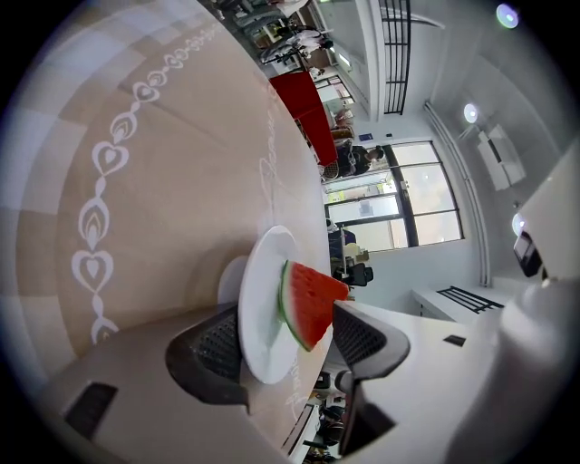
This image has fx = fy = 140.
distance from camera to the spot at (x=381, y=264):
11 feet.
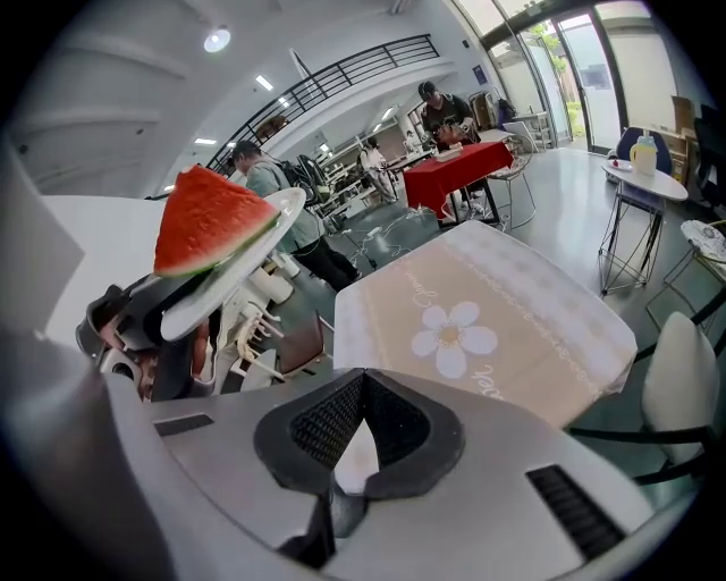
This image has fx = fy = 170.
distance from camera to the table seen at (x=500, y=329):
1 foot.
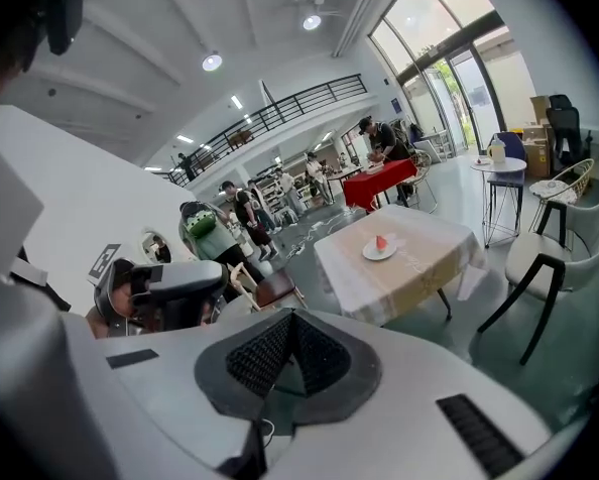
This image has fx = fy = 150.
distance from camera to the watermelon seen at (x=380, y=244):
2 feet.
